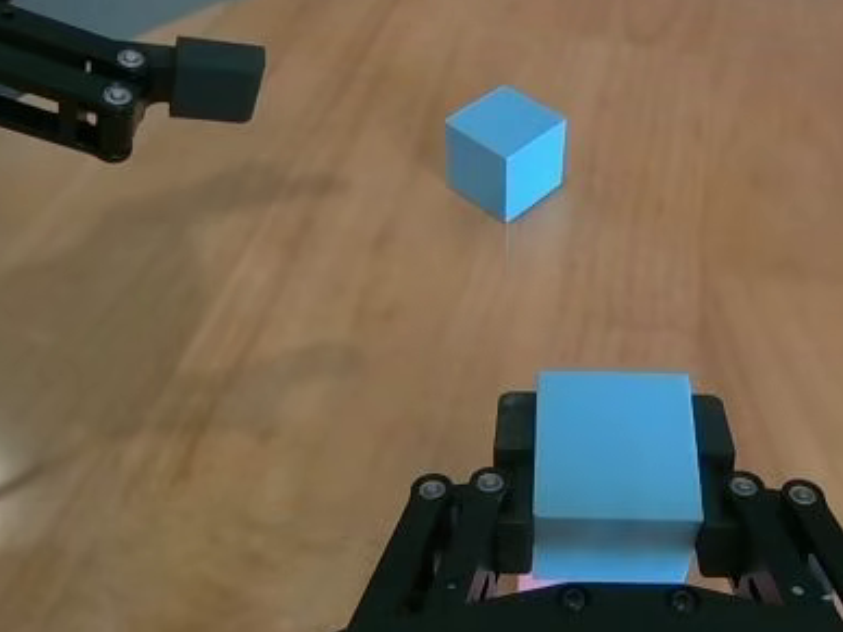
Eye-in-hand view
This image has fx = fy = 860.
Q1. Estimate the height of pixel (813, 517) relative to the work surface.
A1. It's 3.1 in up.

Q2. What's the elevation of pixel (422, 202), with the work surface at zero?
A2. It's 0.0 in up.

